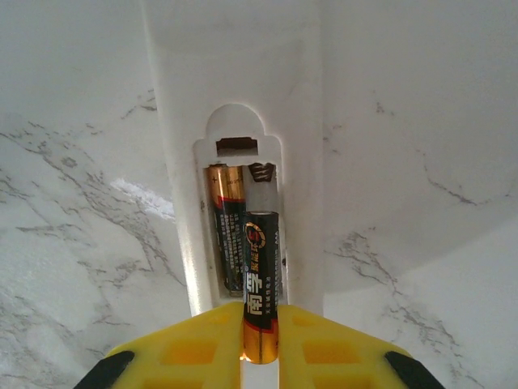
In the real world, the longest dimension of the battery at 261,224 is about 40 millimetres.
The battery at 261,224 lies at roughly 85 millimetres from the camera.
